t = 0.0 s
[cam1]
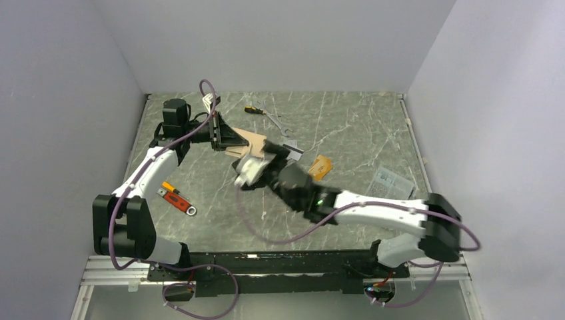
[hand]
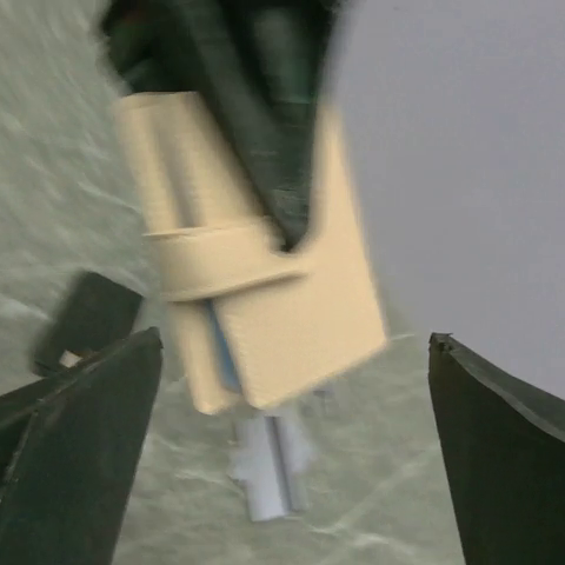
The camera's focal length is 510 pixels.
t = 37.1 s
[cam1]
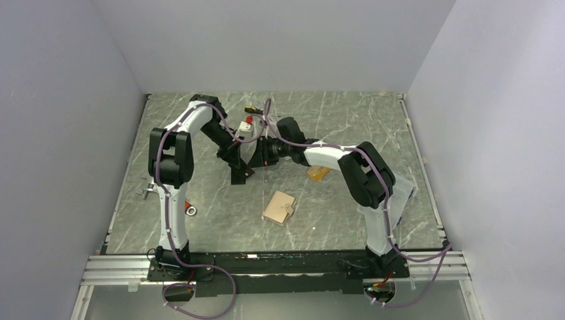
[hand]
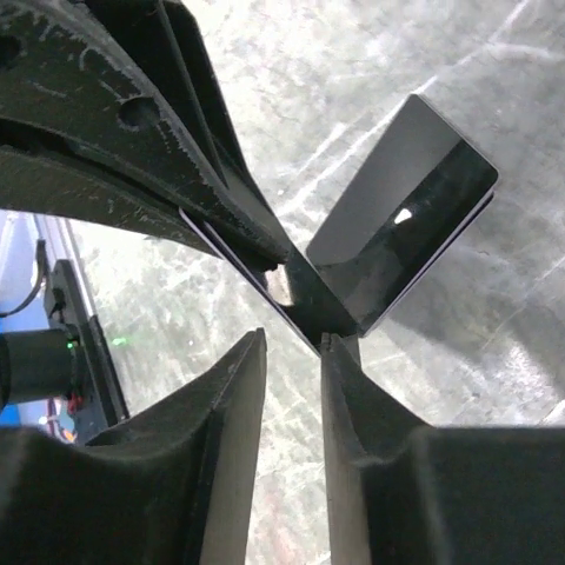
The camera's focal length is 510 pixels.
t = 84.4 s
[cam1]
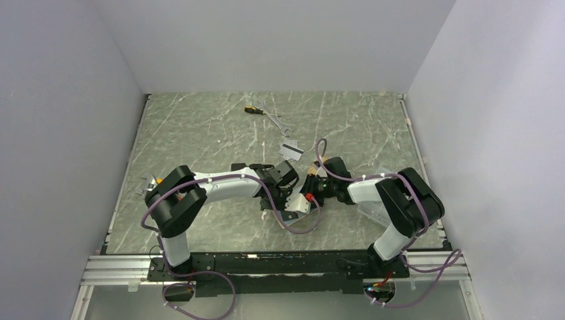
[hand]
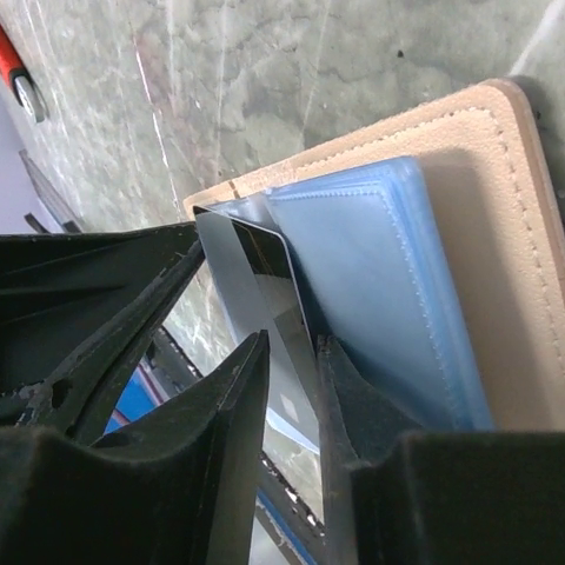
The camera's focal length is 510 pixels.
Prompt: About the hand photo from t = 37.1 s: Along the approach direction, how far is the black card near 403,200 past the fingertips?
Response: roughly 7.5 cm

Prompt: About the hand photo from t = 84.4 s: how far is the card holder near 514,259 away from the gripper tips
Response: roughly 8.4 cm

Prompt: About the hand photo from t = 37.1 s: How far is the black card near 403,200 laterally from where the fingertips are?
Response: 4.3 cm to the right

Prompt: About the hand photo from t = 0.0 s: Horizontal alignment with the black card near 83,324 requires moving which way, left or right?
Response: left

